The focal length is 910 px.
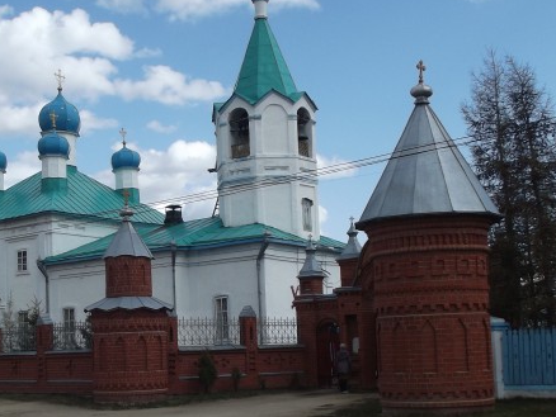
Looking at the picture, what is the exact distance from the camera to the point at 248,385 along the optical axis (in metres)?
27.3

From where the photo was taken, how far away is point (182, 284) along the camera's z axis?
130 feet

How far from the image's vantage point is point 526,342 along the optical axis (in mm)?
17725

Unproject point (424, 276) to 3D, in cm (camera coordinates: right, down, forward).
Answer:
(265, 126, 1670)

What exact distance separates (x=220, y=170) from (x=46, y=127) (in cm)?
1202

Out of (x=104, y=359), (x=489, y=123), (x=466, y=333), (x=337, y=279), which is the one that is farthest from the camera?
(x=337, y=279)

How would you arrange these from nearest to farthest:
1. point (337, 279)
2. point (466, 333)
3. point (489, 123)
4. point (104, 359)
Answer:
point (466, 333), point (104, 359), point (489, 123), point (337, 279)

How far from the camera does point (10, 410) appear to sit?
23.9m

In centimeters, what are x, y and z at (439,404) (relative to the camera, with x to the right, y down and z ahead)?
(284, 347, 1604)

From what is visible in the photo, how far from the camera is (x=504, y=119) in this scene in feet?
97.5

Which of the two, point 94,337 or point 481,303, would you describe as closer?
point 481,303

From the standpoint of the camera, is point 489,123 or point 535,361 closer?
point 535,361

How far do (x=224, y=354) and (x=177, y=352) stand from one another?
1710 millimetres

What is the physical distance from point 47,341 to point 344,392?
9.42 m

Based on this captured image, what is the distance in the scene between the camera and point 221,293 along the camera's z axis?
38556mm

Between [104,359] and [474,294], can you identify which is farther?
[104,359]

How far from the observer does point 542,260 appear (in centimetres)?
2773

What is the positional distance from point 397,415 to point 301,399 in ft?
24.2

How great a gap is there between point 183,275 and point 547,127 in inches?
694

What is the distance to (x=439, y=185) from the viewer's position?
17062mm

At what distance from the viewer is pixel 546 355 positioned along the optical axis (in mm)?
17453

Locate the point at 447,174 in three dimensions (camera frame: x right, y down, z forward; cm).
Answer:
(313, -62, 1723)

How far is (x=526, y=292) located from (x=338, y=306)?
5.76 metres
